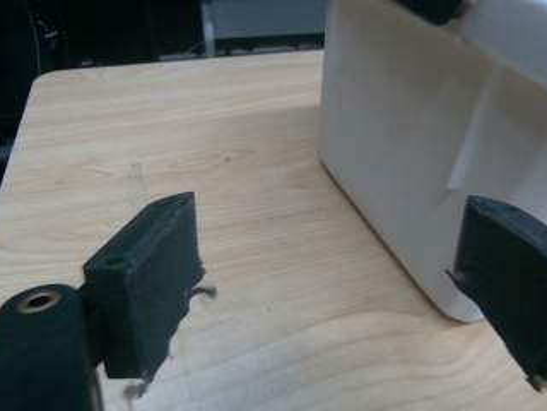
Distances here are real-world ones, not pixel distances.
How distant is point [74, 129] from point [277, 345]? around 246 mm
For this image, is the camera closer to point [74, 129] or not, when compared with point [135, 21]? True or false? true
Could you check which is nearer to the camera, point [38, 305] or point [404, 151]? point [38, 305]
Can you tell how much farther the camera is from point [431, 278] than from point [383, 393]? around 24 mm
